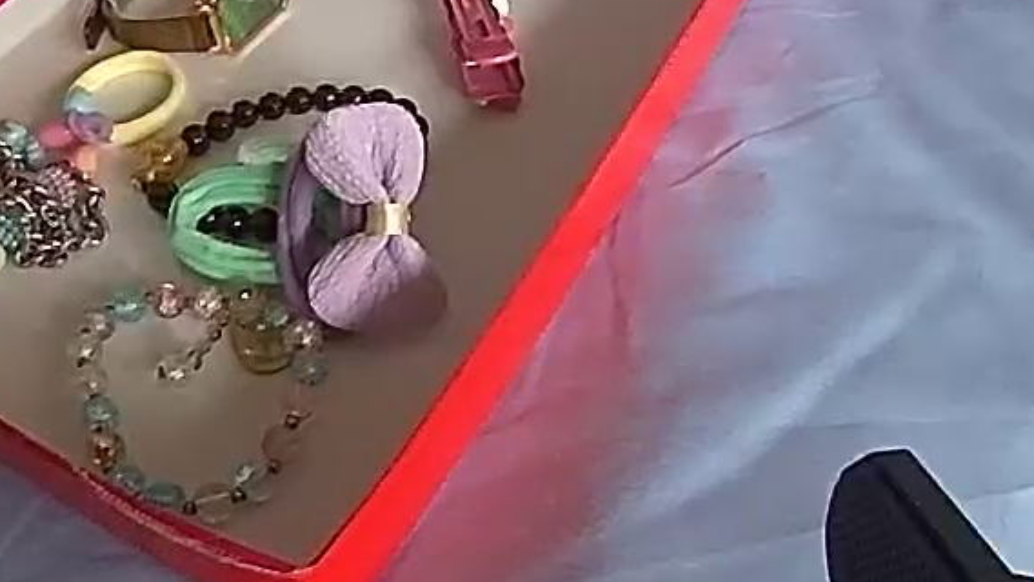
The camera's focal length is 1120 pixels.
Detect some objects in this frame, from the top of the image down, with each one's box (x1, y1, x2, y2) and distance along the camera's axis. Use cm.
- purple bow hair tie: [280, 104, 447, 333]; 23.1 cm
- green hair tie: [167, 164, 287, 286]; 25.5 cm
- beaded bracelet: [69, 284, 327, 518]; 21.5 cm

